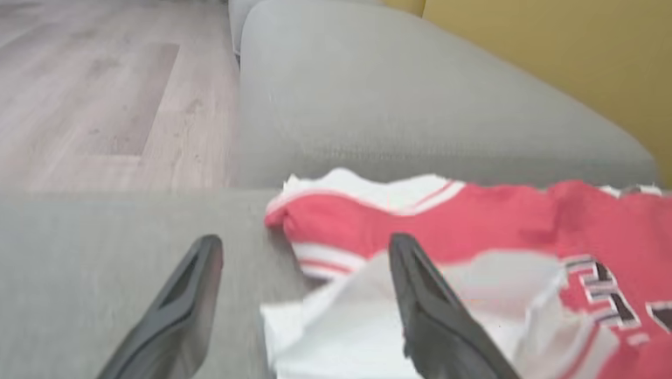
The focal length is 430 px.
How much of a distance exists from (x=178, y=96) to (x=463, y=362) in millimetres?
1542

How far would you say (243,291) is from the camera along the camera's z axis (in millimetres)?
205

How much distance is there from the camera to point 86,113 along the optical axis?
1243mm

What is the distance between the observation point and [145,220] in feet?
0.83

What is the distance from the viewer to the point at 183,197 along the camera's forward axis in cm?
28.9

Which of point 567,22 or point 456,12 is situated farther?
point 456,12

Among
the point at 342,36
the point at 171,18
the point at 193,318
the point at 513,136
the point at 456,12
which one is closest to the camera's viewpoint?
the point at 193,318

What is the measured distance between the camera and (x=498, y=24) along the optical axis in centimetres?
109.5

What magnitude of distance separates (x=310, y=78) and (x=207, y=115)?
0.82m

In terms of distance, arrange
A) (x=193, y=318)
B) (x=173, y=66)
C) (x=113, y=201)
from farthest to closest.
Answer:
(x=173, y=66)
(x=113, y=201)
(x=193, y=318)

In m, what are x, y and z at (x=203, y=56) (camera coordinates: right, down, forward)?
(-0.603, -0.604, 1.923)

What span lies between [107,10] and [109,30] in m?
0.55

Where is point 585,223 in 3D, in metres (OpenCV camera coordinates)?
(0.170, 0.023, 0.301)

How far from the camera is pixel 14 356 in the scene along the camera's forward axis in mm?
154

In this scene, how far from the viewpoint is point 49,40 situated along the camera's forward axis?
6.057 ft

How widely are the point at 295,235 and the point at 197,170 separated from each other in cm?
90.4

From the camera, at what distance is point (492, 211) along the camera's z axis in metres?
0.29

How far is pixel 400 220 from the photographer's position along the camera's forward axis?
27.3 cm

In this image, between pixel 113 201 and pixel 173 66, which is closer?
pixel 113 201

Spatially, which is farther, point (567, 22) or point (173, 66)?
point (173, 66)

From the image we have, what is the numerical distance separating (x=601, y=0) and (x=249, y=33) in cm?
76.1

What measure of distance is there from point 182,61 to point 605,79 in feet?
5.22

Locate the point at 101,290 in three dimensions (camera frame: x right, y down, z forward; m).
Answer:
(-0.112, 0.048, 0.193)
